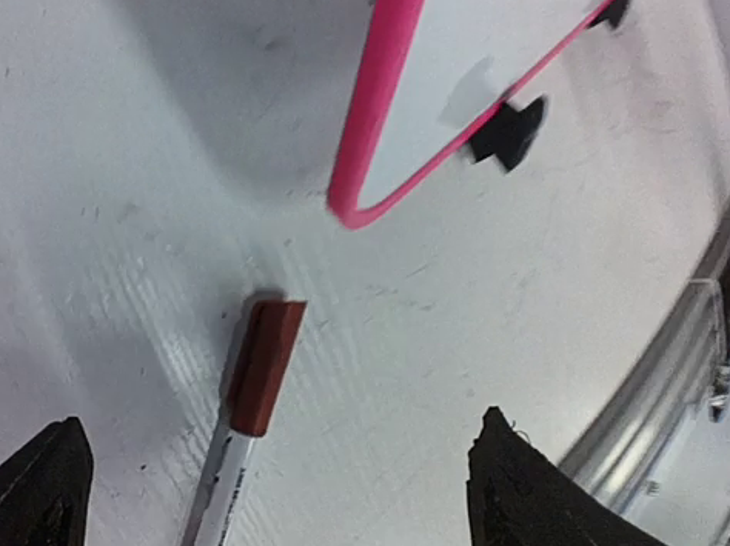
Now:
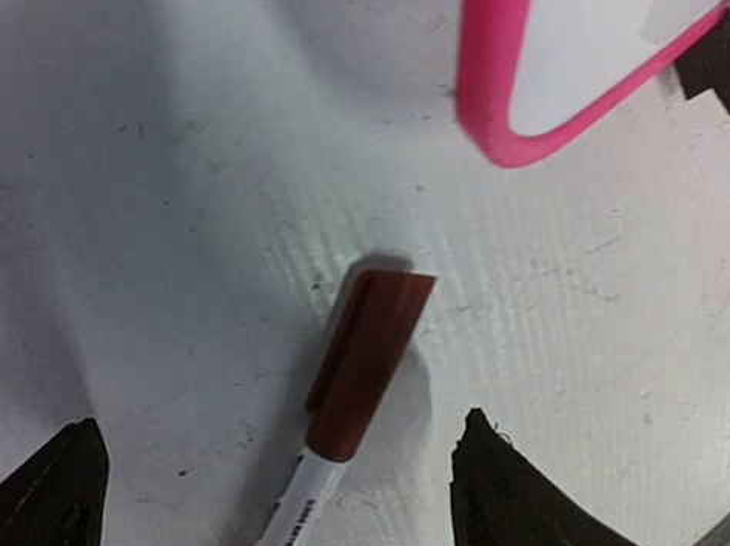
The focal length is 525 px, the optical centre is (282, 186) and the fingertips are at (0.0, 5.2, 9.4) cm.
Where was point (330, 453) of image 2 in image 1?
[251, 432]
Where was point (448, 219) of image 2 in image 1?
[309, 261]
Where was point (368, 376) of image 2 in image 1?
[269, 375]
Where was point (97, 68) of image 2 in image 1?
[60, 165]
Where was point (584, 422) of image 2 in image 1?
[422, 398]
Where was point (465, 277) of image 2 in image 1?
[323, 301]
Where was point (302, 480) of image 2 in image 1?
[233, 455]
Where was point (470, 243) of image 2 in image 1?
[325, 277]
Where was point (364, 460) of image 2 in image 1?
[270, 438]
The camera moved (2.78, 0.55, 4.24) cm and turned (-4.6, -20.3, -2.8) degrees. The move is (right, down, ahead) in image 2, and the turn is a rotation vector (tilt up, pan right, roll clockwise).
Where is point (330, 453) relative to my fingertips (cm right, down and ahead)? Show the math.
Match in image 1: (251, 432)
Lens distortion: too large to triangulate
Depth ~ 9.9 cm
Right of the camera ~ 1.0 cm
Down from the camera ~ 5.6 cm
From the fingertips = (right, down, depth) - fingertips = (1.0, 5.6, 9.9) - (0.0, 5.2, 9.4) = (1.0, 0.4, 0.5) cm
Between the fingers? yes
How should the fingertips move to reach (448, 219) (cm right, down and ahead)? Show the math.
Match in image 1: (309, 261)
Lens distortion: too large to triangulate
Depth ~ 11.0 cm
Right of the camera = (x - centre x) * depth / focal length = (448 - 282) * 11.0 / 525 = 3.5 cm
Down from the camera = (y - centre y) * depth / focal length = (219 - 186) * 11.0 / 525 = 0.7 cm
From the fingertips = (right, down, depth) - fingertips = (3.5, 0.7, 11.0) - (0.0, 5.2, 9.4) = (3.5, -4.5, 1.6) cm
Between the fingers? no
